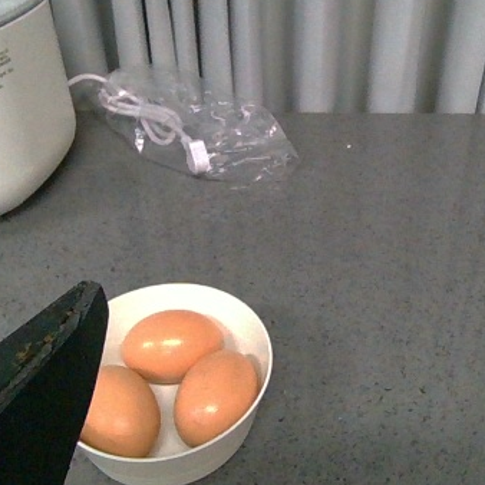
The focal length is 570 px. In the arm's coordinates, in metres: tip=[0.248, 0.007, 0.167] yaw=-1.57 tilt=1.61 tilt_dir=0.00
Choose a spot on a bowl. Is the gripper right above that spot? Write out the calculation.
Bowl: at (182, 467)
Spot straight below the gripper: below the image
Offset right in the image ≈ -0.060 m
Offset up in the image ≈ 0.096 m
Image right, in the arm's axes = (cos(yaw), sin(yaw)) = (cos(-1.57), sin(-1.57)) = (0.001, -1.000)
Image up, in the arm's axes = (-sin(yaw), cos(yaw)) = (1.000, 0.001)
Move = offset right × image right + offset up × image up = -0.060 × (0.001, -1.000) + 0.096 × (1.000, 0.001) = (0.096, 0.060) m
Goal = tip + move = (0.248, 0.007) + (0.096, 0.060) = (0.344, 0.067) m
Distance to move = √(0.096² + 0.060²) = 0.113 m
Lined up (within 0.02 m)? 0.113 ≥ 0.02, so no
